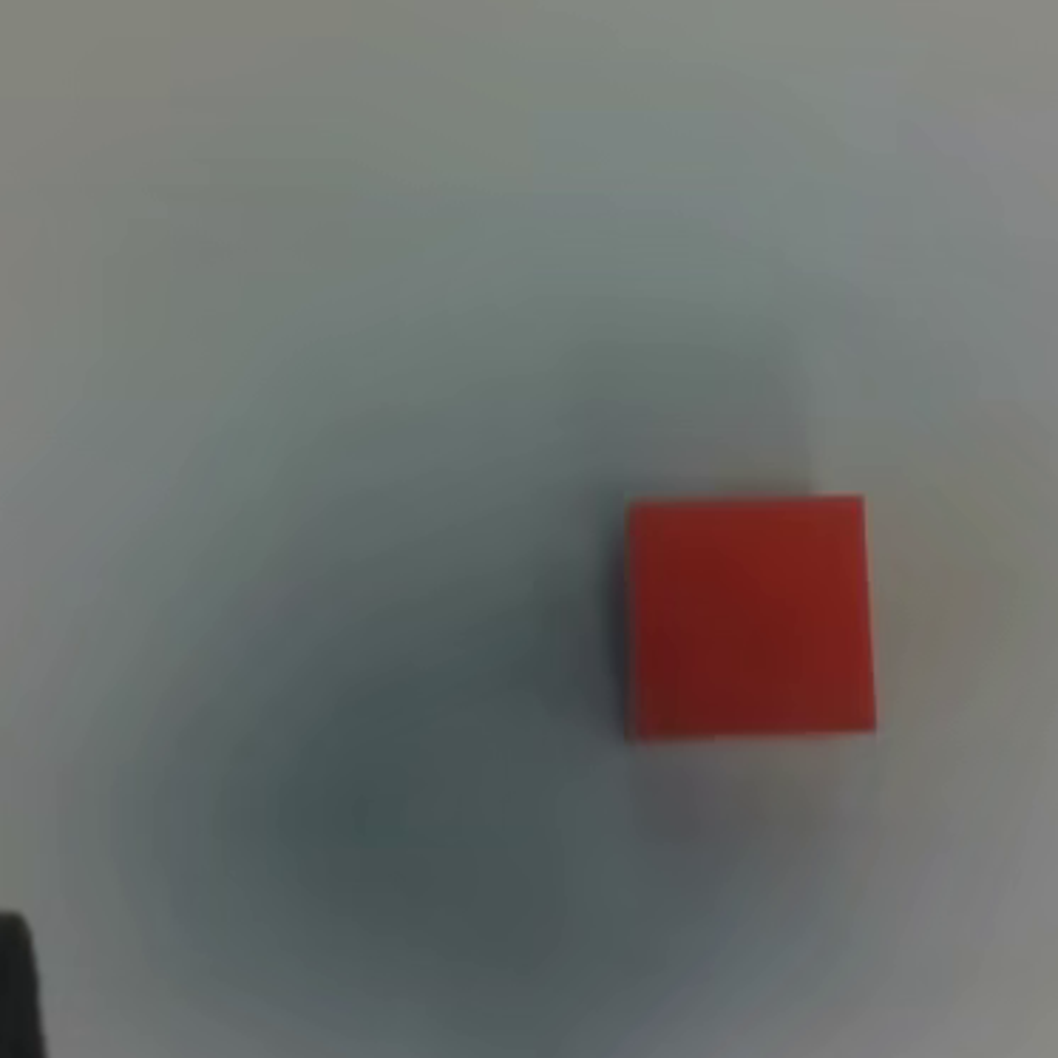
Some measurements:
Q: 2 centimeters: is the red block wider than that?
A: Yes
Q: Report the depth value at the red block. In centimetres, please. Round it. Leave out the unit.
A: 29
